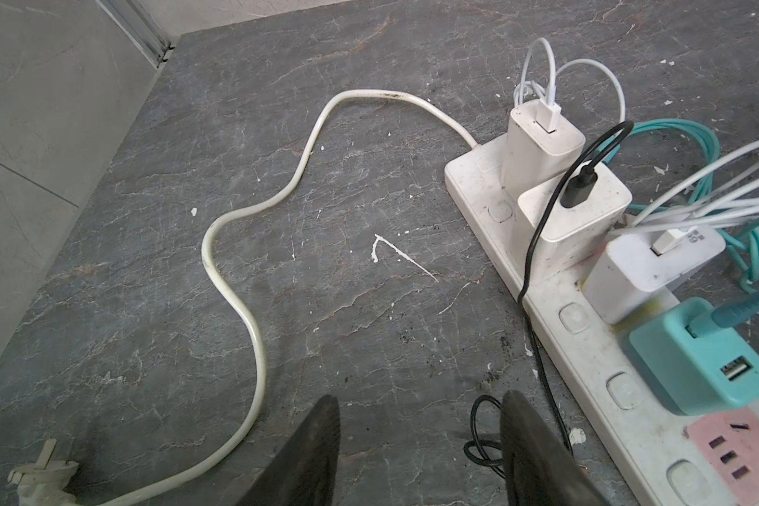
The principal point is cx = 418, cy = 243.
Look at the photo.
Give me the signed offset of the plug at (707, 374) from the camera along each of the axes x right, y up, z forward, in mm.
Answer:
(120, -56, 135)
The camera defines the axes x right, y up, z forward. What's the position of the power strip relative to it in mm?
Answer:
(124, -116, 151)
